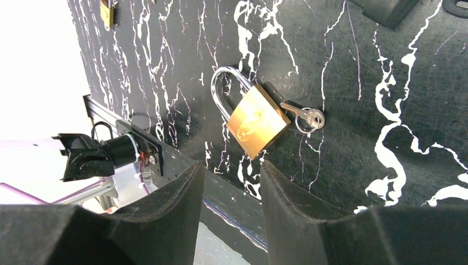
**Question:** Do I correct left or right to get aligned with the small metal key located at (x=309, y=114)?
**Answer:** Right

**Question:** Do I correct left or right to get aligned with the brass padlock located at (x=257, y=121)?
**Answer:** Right

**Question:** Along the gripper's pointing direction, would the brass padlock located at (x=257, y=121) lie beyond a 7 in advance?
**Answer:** No

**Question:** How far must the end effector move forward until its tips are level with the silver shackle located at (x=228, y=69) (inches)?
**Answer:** 5.2 in

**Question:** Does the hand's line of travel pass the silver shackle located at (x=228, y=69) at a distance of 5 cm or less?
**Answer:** Yes

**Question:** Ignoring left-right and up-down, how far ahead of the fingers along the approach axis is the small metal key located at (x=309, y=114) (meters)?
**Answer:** 0.062 m

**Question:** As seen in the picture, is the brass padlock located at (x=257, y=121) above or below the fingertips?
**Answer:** Above

